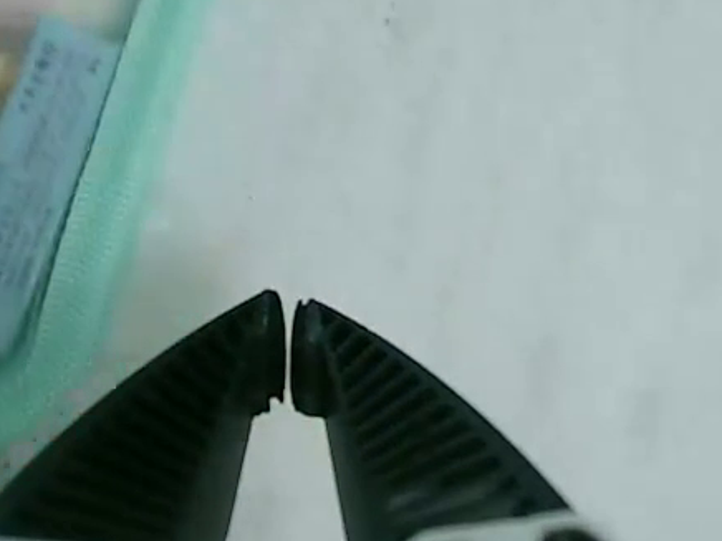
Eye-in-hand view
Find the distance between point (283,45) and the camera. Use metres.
0.195 m
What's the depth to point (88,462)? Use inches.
3.7 in
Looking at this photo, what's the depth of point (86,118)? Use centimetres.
16.2 cm
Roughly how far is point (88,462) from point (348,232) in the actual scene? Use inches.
4.1 in
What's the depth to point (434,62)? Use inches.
7.9 in
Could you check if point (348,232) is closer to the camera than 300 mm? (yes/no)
yes
